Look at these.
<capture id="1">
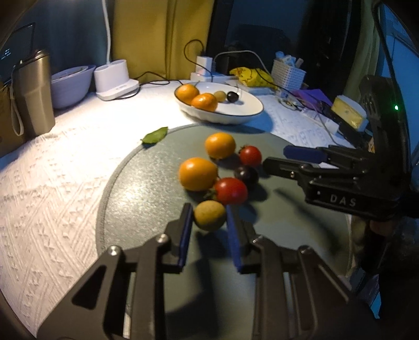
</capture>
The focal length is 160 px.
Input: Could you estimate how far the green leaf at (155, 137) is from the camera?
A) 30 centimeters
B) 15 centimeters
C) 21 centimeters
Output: C
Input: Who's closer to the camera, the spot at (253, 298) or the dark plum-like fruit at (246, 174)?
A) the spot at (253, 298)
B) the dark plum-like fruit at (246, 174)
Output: A
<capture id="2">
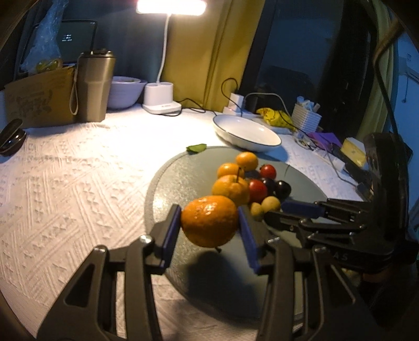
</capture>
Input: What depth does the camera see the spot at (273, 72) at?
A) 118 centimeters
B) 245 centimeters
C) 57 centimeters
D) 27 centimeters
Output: C
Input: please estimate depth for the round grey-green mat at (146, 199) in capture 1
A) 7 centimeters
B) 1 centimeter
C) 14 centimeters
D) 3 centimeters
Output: C
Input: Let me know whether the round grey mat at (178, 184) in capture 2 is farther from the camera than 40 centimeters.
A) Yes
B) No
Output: B
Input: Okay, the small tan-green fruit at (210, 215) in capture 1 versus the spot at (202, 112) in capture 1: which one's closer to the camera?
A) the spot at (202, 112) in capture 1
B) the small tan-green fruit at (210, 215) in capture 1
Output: B
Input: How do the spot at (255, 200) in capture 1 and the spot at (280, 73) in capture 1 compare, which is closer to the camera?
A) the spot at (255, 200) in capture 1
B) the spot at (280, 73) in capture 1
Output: A
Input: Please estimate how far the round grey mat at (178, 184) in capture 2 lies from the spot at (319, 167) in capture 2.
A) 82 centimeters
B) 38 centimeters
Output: B
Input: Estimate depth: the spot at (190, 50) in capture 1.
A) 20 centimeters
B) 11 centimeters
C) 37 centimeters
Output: C
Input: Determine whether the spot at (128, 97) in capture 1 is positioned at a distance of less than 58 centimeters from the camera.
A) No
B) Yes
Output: B
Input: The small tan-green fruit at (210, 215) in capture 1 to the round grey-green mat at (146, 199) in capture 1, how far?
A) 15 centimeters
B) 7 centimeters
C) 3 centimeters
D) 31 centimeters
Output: B
